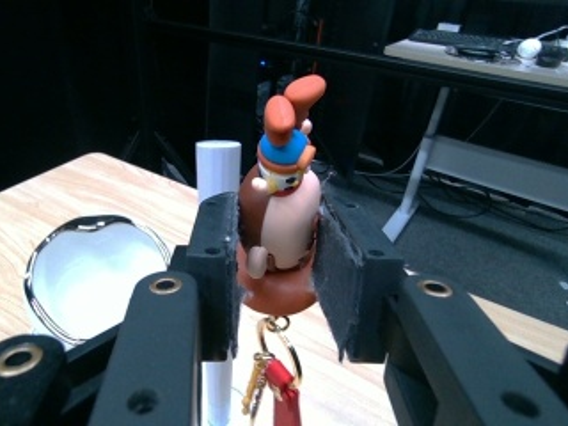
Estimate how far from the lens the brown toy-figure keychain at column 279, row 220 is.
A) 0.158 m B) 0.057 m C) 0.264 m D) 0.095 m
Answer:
D) 0.095 m
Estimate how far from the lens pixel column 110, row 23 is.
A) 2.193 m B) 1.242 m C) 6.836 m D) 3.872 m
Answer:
B) 1.242 m
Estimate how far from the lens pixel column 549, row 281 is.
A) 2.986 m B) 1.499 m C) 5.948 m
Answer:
B) 1.499 m
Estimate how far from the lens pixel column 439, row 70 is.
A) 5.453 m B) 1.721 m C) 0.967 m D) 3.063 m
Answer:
C) 0.967 m
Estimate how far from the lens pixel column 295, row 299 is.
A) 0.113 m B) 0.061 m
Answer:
A) 0.113 m
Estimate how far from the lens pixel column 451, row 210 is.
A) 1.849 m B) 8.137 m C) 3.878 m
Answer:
A) 1.849 m
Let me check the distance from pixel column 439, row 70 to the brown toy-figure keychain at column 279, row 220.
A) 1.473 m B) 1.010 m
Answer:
B) 1.010 m
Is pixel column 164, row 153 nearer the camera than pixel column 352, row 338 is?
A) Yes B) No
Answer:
B) No
